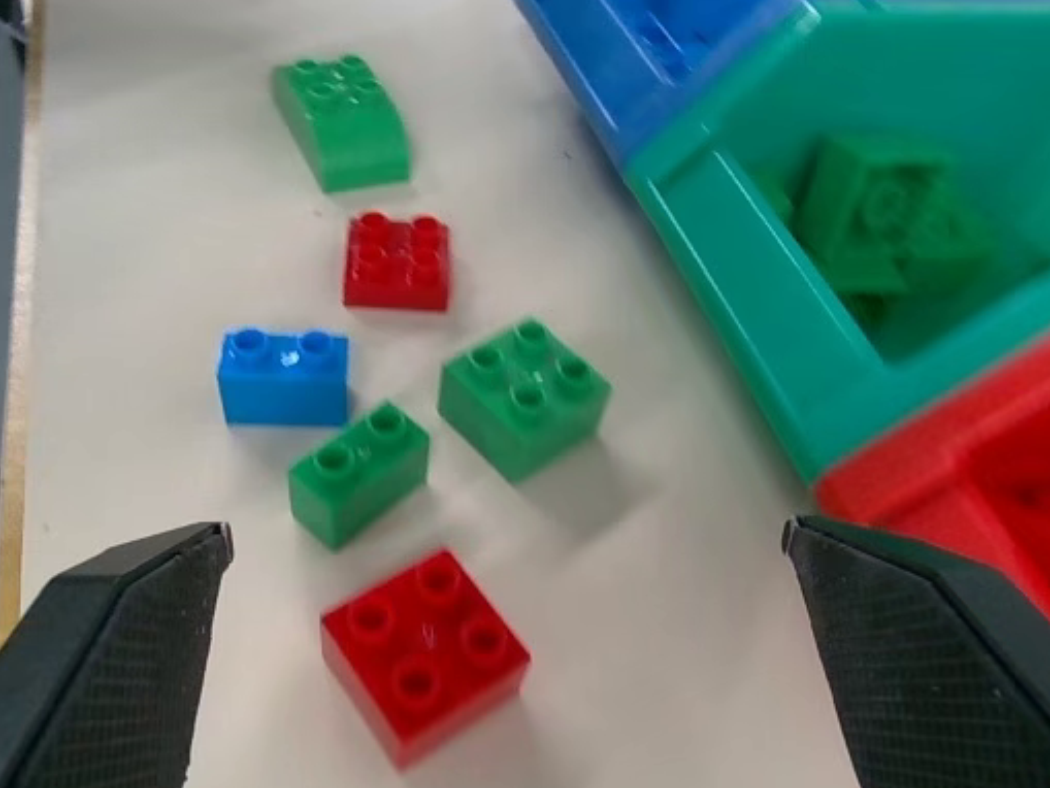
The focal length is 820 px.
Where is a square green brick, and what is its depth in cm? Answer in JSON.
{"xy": [520, 397], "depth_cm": 21.1}
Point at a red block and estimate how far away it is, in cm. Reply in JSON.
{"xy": [397, 263], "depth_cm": 25.1}
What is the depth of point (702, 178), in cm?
23.1
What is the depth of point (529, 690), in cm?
19.1
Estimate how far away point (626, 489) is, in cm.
22.9
